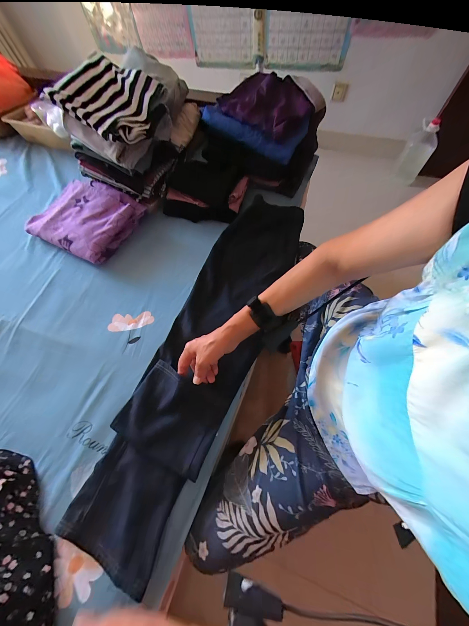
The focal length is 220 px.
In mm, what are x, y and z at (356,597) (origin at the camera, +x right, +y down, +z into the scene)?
(379, 882, 694)

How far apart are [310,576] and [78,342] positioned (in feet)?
3.396

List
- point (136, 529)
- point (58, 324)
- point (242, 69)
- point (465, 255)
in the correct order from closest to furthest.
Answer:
point (465, 255)
point (136, 529)
point (58, 324)
point (242, 69)

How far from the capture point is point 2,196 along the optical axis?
79.8 cm

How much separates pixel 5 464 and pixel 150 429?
277 millimetres

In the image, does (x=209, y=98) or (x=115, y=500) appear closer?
(x=115, y=500)

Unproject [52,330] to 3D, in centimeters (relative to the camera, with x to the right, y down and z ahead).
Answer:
(-45.0, 4.4, 55.5)

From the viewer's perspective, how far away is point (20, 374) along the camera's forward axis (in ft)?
1.677

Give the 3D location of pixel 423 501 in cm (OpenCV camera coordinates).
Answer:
(16.5, 16.5, 19.6)

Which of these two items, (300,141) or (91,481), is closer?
(91,481)

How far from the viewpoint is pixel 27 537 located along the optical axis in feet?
1.238

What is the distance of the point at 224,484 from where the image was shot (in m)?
0.450

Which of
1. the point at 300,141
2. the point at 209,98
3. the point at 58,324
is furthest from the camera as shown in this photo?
the point at 209,98

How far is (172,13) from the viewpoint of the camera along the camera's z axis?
3.682 feet

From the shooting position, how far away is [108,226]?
615mm

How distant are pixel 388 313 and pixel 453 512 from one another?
192 millimetres

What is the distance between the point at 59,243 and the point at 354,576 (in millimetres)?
1393

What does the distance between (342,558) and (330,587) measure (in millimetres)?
94

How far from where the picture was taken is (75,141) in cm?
61.5

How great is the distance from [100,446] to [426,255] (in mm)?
614

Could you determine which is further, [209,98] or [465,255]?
[209,98]

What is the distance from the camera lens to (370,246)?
11.18 inches

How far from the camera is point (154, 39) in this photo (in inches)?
54.35
